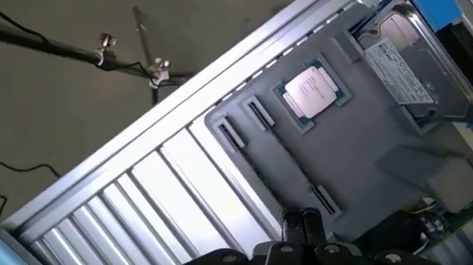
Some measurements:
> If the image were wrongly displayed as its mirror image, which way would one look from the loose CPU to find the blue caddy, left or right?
left
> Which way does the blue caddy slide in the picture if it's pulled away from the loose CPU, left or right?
right
